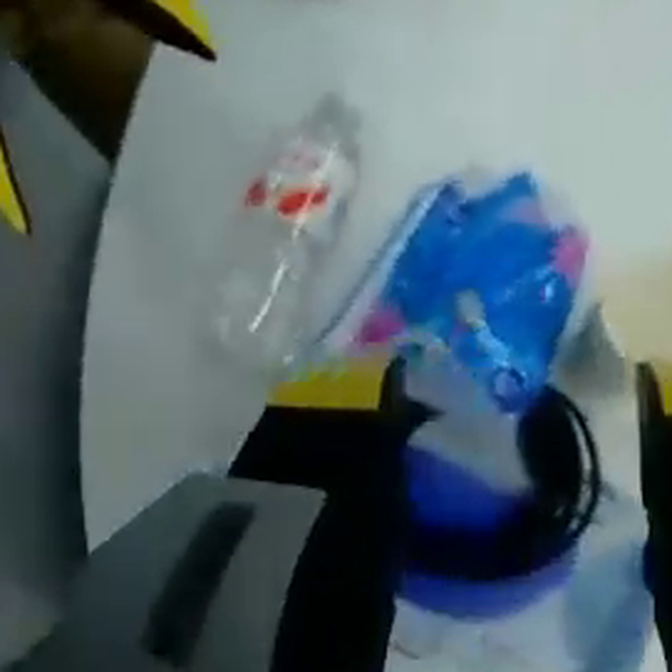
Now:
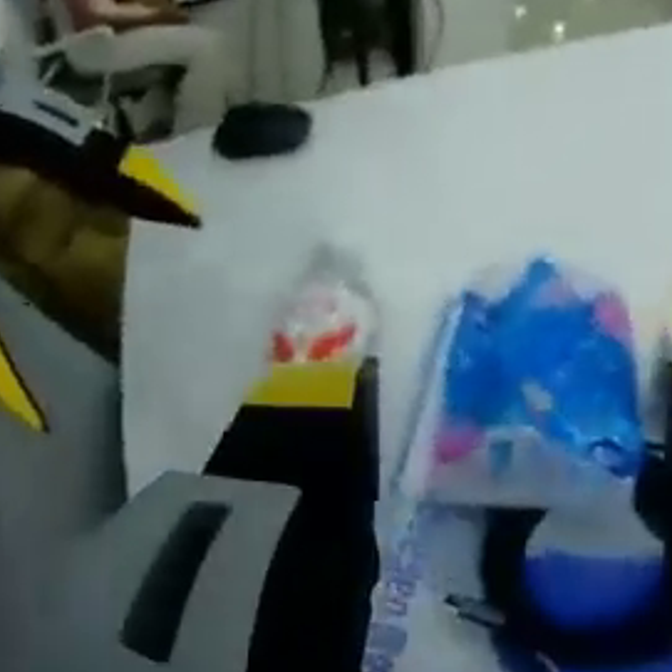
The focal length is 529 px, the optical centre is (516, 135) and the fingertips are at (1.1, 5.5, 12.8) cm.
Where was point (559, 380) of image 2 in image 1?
[499, 298]
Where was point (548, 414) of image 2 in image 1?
[472, 329]
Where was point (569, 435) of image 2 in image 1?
[483, 354]
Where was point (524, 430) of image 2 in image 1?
[435, 341]
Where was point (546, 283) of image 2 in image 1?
[523, 199]
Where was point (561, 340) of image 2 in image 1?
[517, 261]
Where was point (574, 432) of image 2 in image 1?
[489, 353]
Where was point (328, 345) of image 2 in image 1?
[300, 200]
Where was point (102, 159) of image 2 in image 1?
out of view
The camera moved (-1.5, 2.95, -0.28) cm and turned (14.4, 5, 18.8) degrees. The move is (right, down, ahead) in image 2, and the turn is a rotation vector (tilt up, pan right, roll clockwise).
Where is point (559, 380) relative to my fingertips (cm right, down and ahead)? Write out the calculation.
Match in image 1: (499, 298)
Lens distortion: too large to triangulate
Estimated depth ≈ 22.3 cm
Right of the camera ≈ 2.0 cm
Down from the camera ≈ 11.2 cm
From the fingertips = (right, down, depth) - fingertips = (2.0, 11.2, 22.3) - (1.1, 5.5, 12.8) = (0.9, 5.7, 9.5) cm
Between the fingers? no
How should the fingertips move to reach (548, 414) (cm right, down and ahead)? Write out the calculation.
Match in image 1: (472, 329)
Lens distortion: too large to triangulate
Estimated depth ≈ 20.4 cm
Right of the camera ≈ 1.4 cm
Down from the camera ≈ 12.0 cm
From the fingertips = (right, down, depth) - fingertips = (1.4, 12.0, 20.4) - (1.1, 5.5, 12.8) = (0.3, 6.5, 7.6) cm
Between the fingers? no
